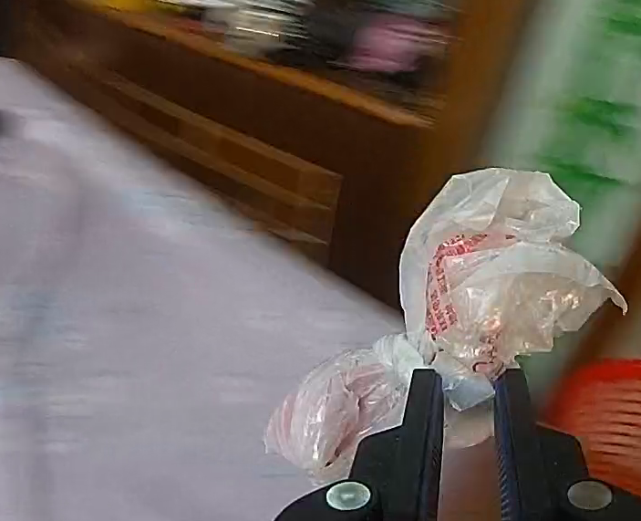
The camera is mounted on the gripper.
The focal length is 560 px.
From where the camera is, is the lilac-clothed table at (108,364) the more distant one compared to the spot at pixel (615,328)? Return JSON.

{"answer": false}

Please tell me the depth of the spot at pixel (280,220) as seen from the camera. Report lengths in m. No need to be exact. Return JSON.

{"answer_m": 0.77}

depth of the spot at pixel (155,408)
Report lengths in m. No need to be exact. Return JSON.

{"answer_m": 0.35}

